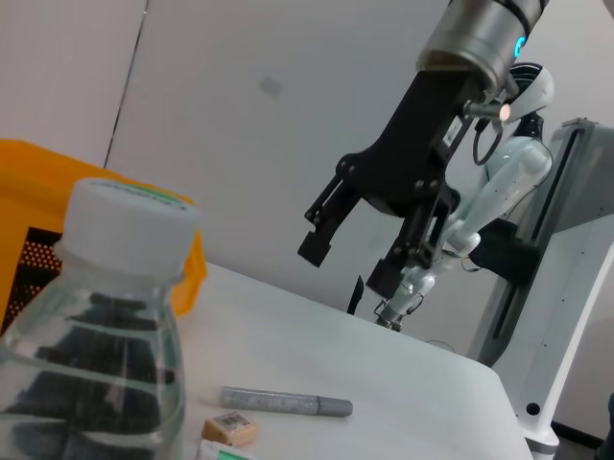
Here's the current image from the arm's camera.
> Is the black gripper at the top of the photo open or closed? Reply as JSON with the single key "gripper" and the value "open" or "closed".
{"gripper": "open"}
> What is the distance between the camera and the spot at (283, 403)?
444 mm
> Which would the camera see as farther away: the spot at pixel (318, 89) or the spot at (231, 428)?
the spot at pixel (318, 89)
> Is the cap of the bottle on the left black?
No, the bottle's cap is white.
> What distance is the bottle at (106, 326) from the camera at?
142 mm
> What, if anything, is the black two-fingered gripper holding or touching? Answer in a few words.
Nothing at all
